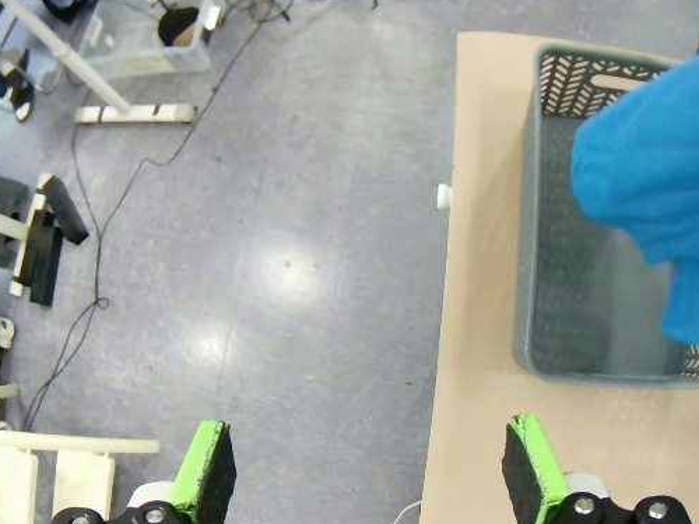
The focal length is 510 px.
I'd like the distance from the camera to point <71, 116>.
Its depth is about 1.7 metres.
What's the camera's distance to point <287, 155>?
Close to 1.5 metres.
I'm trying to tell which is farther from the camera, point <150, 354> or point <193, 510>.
Point <150, 354> is farther.
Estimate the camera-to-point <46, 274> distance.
1.5 metres, roughly.
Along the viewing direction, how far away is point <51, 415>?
Approximately 1.5 metres.
